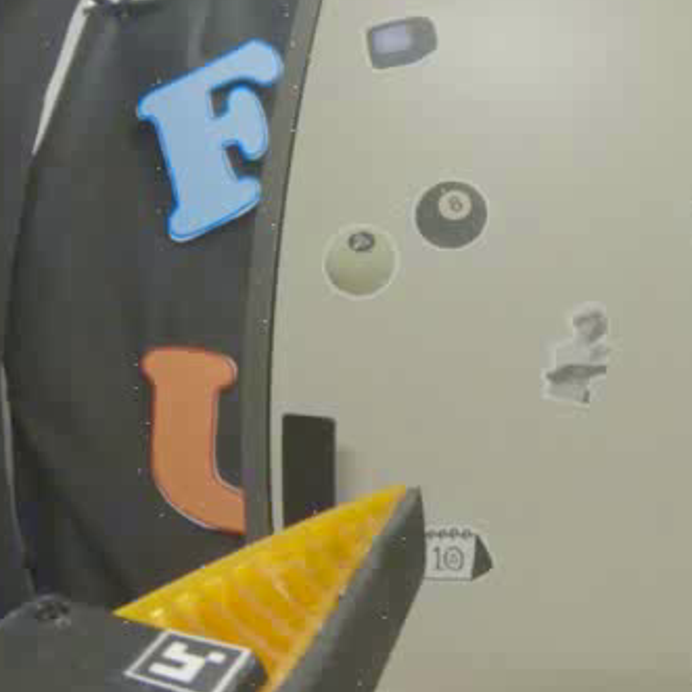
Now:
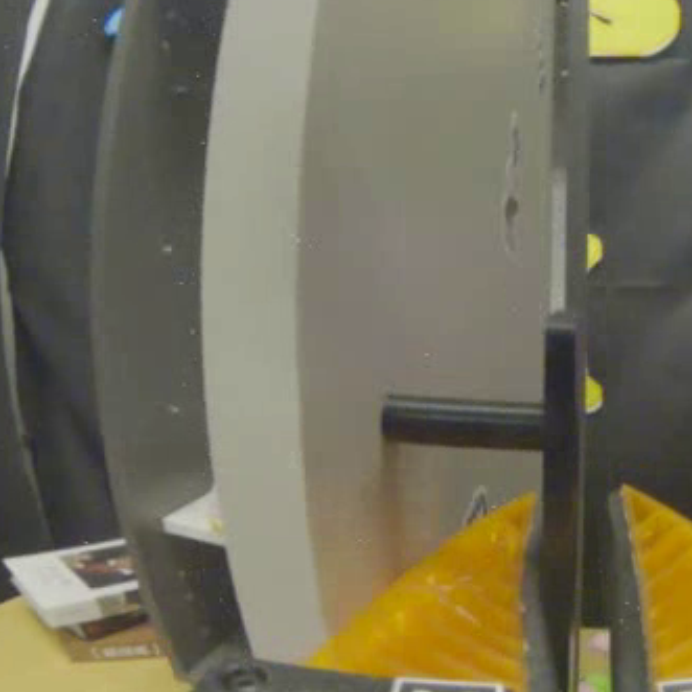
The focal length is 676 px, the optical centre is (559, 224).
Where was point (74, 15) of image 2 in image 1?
[96, 93]
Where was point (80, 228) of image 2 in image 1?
[93, 315]
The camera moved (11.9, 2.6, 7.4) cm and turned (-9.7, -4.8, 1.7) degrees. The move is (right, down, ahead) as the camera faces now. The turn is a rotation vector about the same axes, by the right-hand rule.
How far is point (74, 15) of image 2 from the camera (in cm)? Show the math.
Same point in image 1: (96, 93)
Lens distortion: too large to triangulate
Depth by eye ~ 99.4 cm
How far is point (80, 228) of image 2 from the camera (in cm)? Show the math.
Same point in image 1: (93, 315)
Lens distortion: too large to triangulate
Depth by eye ~ 95.4 cm
